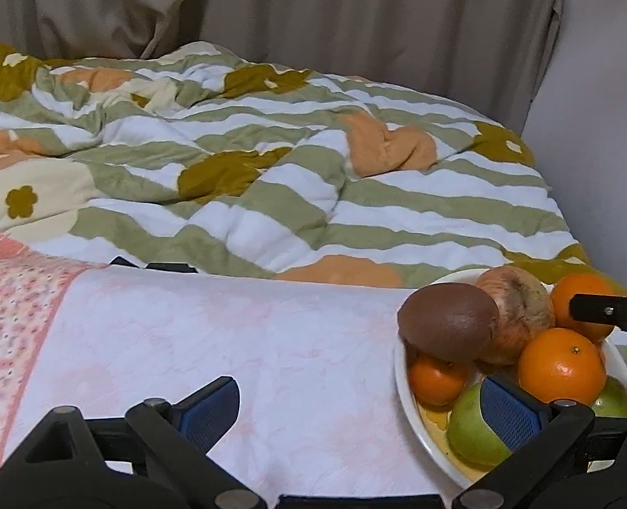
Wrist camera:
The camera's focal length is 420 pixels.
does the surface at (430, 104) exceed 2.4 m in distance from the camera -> No.
